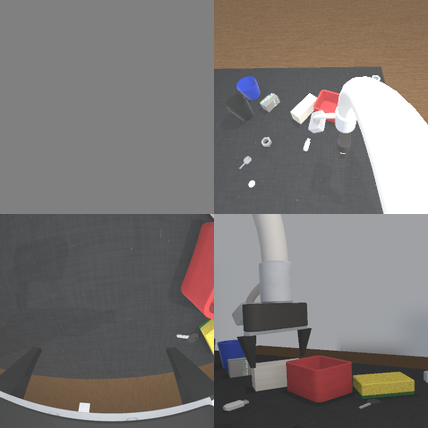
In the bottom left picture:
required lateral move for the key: right
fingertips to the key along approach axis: 9.9 centimetres
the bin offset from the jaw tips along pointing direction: 4.9 centimetres
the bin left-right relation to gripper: right
